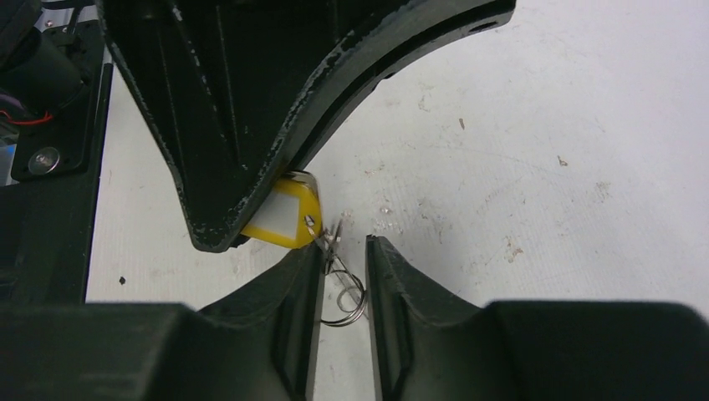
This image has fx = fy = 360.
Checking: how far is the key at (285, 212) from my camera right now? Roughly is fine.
11 cm.
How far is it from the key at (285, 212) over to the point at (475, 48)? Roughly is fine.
33 cm.
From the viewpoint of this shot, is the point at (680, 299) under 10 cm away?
No.
